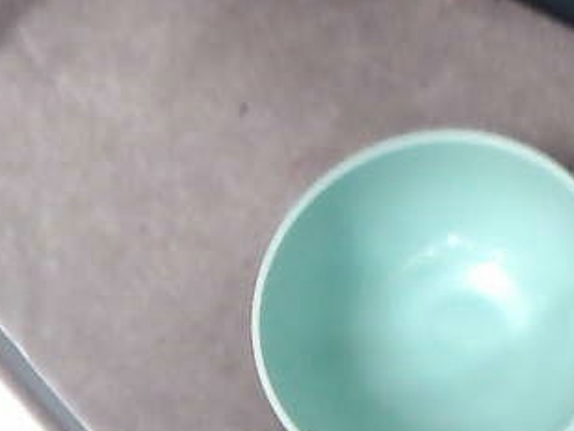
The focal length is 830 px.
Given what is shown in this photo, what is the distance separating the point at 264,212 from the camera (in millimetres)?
366

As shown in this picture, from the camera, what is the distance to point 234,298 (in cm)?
35.4

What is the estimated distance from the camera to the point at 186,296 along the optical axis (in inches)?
14.29

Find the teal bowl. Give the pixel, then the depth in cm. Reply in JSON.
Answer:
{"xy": [441, 311], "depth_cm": 31.8}

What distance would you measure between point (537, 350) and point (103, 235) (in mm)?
204

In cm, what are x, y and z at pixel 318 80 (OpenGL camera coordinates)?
(1.4, 6.1, -38.2)

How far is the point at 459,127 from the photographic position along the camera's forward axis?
34.7 centimetres

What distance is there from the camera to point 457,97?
353mm

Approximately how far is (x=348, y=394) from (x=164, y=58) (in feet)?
0.67

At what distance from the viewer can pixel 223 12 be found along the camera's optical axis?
0.42 meters

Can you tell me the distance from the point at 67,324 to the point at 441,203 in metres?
0.18

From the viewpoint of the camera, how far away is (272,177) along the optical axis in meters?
0.37

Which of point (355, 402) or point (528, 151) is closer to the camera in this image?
point (528, 151)

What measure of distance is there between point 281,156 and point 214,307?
0.241ft

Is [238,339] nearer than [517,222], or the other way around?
[517,222]

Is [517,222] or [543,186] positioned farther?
[517,222]

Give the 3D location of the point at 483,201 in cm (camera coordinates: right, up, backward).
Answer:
(7.1, 0.5, -30.2)

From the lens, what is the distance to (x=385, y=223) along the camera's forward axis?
0.32m
